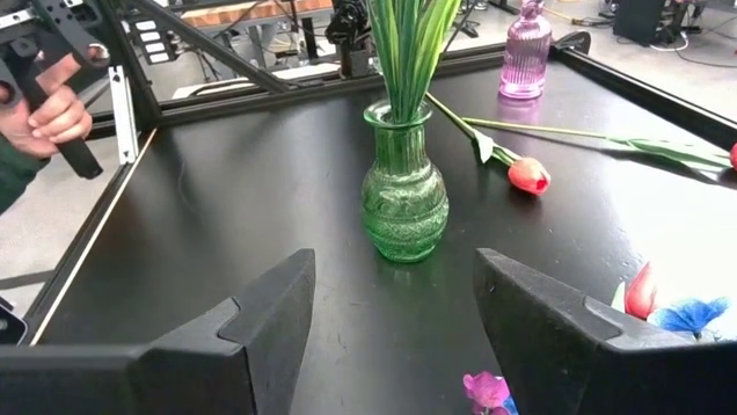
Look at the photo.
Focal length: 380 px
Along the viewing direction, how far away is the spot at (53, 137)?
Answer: The spot at (53, 137) sits about 37 cm away.
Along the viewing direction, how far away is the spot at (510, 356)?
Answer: The spot at (510, 356) sits about 9 cm away.
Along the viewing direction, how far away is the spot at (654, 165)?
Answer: The spot at (654, 165) sits about 41 cm away.
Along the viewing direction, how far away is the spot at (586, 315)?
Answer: The spot at (586, 315) sits about 7 cm away.
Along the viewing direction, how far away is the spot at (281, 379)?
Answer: The spot at (281, 379) sits about 8 cm away.
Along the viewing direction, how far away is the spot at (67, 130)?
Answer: The spot at (67, 130) sits about 38 cm away.
